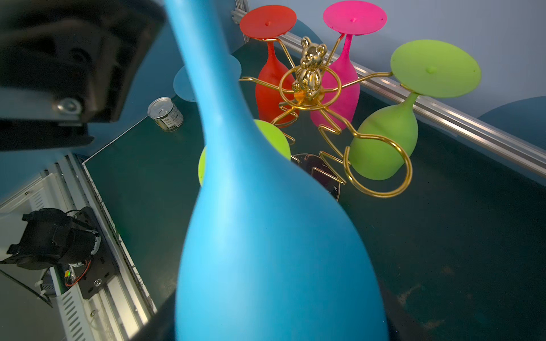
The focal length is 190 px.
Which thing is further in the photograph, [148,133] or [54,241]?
[148,133]

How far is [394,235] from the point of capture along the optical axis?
1.293 feet

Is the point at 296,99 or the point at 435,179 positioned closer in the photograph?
the point at 296,99

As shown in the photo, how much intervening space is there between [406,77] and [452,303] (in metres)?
0.392

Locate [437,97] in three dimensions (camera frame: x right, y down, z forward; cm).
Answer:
(14.6, -5.0, 17.2)

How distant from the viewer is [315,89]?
0.200 m

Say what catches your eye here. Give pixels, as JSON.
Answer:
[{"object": "gold wine glass rack", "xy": [310, 88]}]

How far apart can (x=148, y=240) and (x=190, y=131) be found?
0.951 feet

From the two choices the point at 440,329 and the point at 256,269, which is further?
the point at 440,329

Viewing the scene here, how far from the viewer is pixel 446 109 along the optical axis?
1.422 ft

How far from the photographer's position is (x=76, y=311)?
392mm

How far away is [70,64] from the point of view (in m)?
0.070

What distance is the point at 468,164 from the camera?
0.444 meters

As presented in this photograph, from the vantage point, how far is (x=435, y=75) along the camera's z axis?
18.3cm

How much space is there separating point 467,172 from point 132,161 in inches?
33.84

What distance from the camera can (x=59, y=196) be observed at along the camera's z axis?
1.707ft

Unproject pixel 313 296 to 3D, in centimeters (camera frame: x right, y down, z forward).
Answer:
(1.0, 3.4, 5.0)
